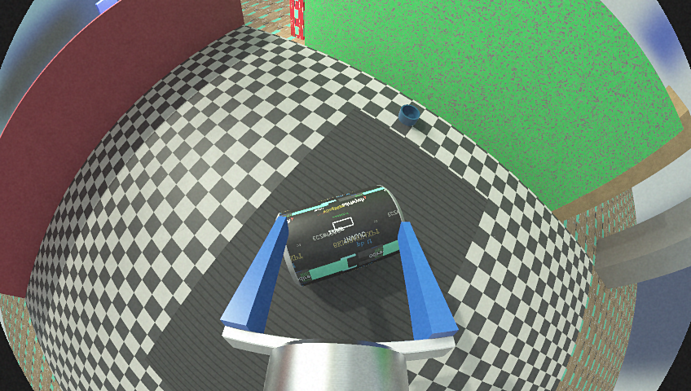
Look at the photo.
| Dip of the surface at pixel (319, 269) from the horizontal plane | 49° |
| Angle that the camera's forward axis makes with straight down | 23° |
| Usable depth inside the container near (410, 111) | 0.013 m |
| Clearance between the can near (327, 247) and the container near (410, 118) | 0.142 m |
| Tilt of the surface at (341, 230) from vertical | 84° |
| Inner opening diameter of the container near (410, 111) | 0.027 m |
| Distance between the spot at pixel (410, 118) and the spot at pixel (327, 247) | 0.235 m |
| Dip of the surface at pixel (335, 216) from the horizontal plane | 16° |
